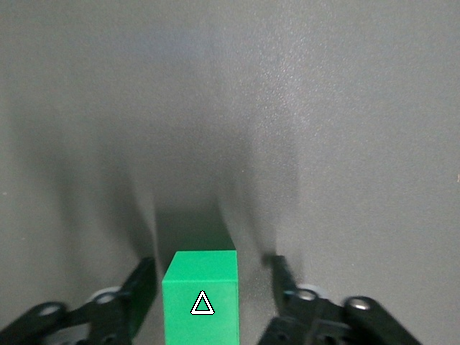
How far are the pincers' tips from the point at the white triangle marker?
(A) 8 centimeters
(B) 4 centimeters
(B)
